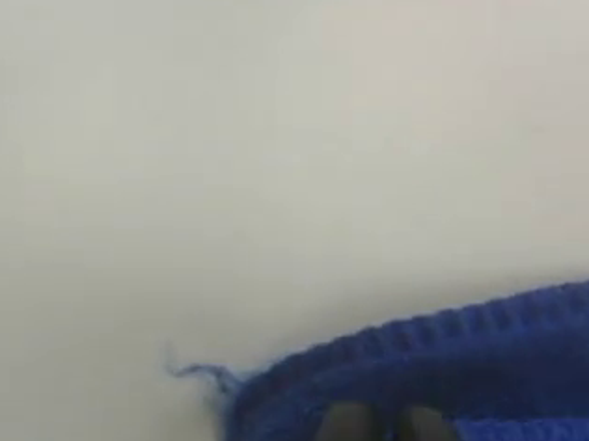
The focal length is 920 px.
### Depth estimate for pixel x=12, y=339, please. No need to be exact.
It's roughly 17 centimeters from the lens.

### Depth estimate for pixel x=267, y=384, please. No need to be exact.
It's roughly 16 centimeters from the lens.

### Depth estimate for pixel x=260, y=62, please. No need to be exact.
It's roughly 18 centimeters from the lens.

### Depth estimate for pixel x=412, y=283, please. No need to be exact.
It's roughly 17 centimeters from the lens.

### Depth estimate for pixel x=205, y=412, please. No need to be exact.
It's roughly 17 centimeters from the lens.

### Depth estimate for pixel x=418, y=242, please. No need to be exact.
It's roughly 17 centimeters from the lens.

